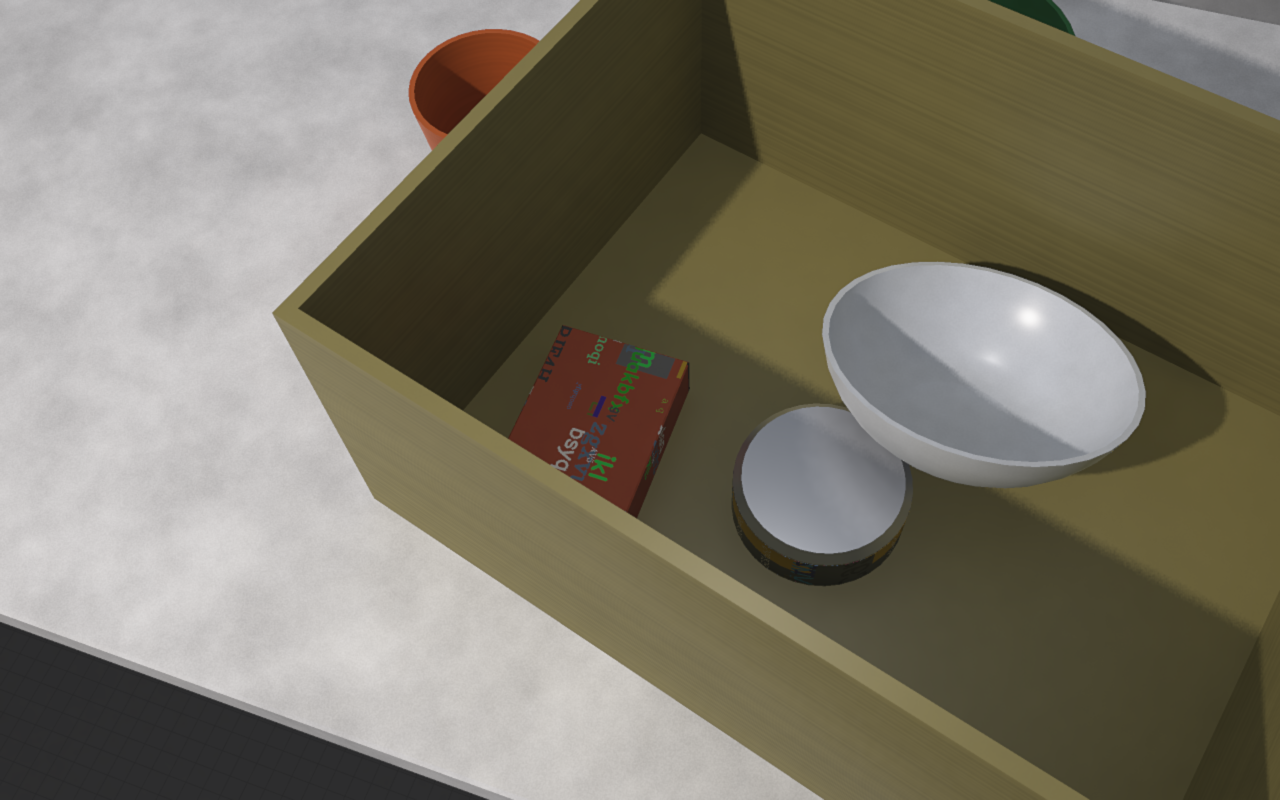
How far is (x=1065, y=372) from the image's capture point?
1.964 ft

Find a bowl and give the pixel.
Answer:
(980,374)

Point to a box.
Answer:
(603, 414)

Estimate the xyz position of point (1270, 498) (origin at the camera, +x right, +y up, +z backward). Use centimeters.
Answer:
(31.0, -4.8, -59.1)

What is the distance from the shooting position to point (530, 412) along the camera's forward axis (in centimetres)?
60.0

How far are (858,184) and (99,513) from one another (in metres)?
0.441

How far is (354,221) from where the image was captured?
2.314ft

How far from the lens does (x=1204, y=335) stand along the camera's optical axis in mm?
602

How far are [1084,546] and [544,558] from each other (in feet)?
0.877

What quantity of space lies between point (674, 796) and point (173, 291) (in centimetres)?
39.8

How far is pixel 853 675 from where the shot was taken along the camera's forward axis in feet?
1.272

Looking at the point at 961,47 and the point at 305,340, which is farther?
the point at 961,47

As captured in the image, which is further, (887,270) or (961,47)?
(887,270)

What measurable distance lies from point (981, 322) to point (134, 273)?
0.474m

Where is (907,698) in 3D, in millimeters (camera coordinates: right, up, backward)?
(85, -95, -383)

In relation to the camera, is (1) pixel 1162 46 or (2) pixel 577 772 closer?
(2) pixel 577 772

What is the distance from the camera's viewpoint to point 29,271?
0.697 m

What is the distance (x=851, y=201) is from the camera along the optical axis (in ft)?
2.257

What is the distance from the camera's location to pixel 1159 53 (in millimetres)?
744
